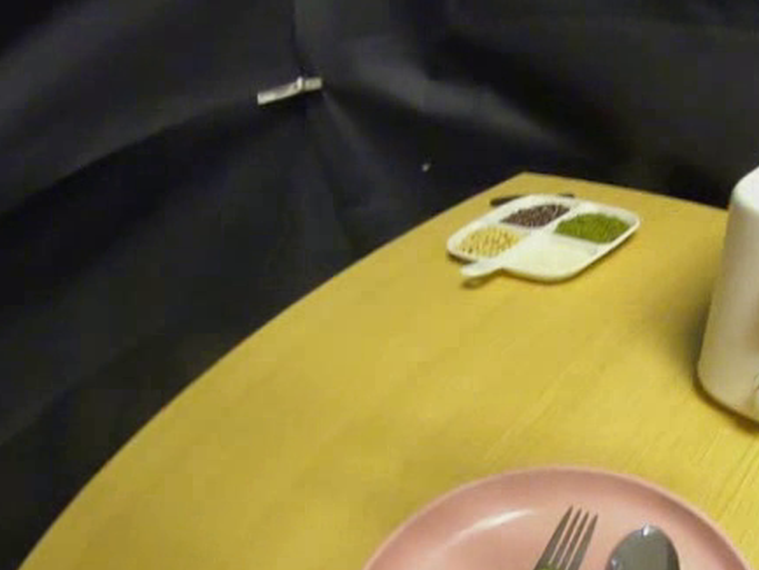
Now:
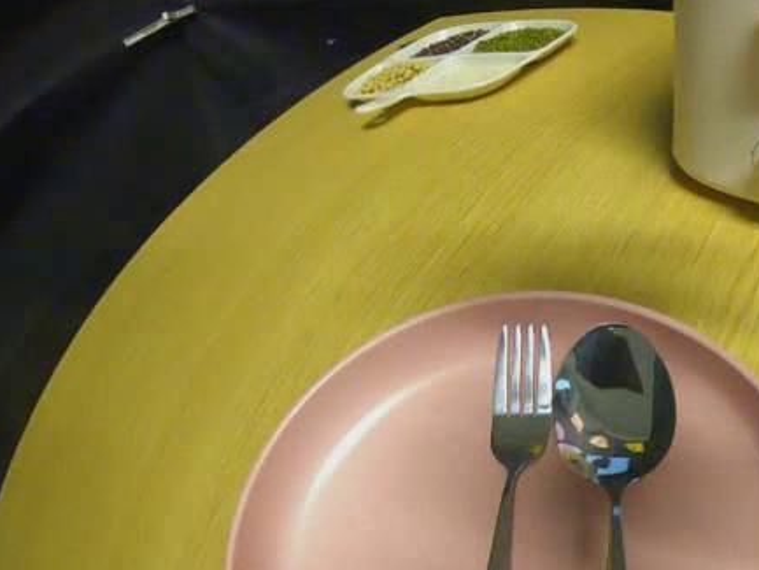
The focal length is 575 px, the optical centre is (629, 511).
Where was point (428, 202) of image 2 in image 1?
[511, 376]
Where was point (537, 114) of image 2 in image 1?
[602, 311]
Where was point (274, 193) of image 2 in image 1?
[379, 329]
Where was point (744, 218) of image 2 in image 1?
[740, 428]
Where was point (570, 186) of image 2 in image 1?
[619, 386]
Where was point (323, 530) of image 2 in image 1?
out of view
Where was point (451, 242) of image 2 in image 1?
[527, 415]
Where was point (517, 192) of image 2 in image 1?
[579, 383]
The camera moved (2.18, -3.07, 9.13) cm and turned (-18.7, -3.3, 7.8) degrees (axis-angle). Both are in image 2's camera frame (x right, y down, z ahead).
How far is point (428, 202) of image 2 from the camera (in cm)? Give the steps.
Match in image 1: (511, 376)
Lens distortion: too large to triangulate
Depth ~ 25.1 cm
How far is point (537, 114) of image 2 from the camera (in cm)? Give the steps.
Match in image 1: (602, 311)
Lens distortion: too large to triangulate
Depth ~ 27.4 cm
